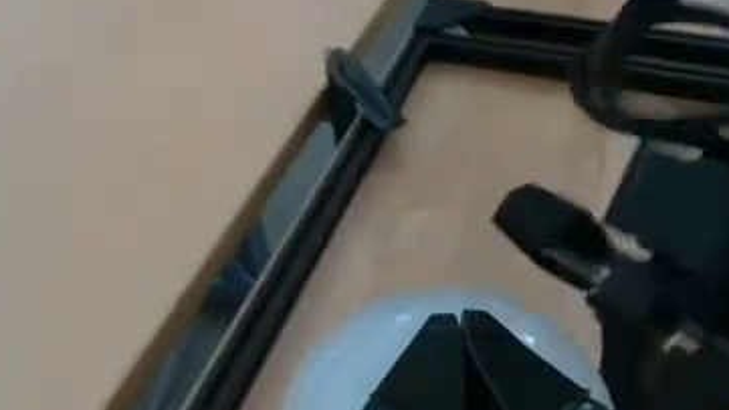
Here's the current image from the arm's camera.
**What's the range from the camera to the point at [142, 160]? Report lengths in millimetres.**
approx. 547 millimetres

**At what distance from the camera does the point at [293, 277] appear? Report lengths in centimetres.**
approx. 43.4 centimetres

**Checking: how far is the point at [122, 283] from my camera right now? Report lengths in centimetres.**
approx. 45.6 centimetres

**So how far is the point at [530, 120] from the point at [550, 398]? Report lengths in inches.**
approx. 19.2 inches

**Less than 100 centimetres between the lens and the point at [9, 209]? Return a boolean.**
true

